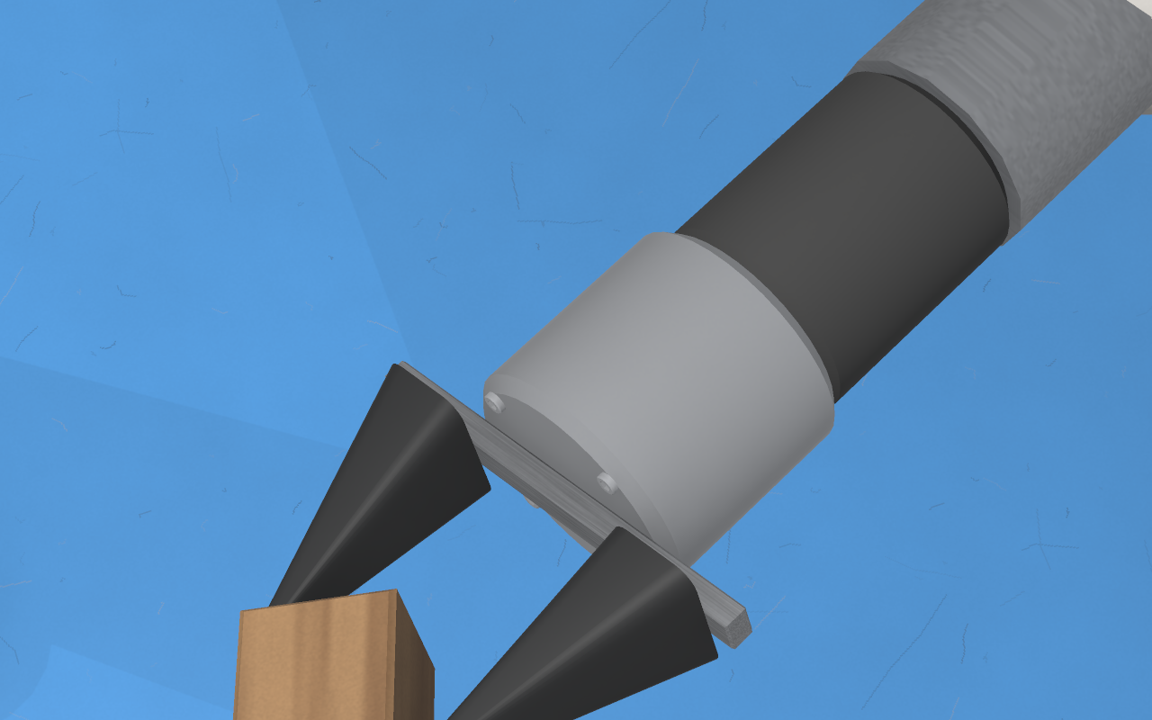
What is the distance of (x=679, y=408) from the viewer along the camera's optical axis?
584 millimetres

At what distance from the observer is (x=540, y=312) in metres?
0.76

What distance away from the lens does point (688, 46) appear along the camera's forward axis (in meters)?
0.78

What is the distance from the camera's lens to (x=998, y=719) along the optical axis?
0.71 meters

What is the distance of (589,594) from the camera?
572 millimetres

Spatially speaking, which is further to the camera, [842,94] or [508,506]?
[508,506]

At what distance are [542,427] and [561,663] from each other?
52mm

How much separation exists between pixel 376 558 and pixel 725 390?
8.3 centimetres

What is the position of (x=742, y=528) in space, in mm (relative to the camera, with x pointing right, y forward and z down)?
(42, 732, 42)

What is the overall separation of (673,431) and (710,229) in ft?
0.16

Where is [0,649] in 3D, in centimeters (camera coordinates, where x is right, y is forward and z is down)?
(-14.2, 72.0, 7.2)

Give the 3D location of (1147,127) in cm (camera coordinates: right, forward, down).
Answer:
(15.2, 77.5, -6.2)

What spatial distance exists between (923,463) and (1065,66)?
0.15 metres

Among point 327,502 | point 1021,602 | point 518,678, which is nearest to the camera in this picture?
point 518,678

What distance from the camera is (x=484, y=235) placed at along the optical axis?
763mm

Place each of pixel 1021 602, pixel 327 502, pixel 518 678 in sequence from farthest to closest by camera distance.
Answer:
pixel 1021 602 → pixel 327 502 → pixel 518 678

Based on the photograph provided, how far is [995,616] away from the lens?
28.47 inches

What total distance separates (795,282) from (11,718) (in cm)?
24.0

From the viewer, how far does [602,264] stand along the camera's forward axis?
76.0 centimetres

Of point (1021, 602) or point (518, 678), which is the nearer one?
point (518, 678)

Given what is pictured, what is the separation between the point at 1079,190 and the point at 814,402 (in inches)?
7.66

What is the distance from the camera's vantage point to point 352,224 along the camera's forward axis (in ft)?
2.51
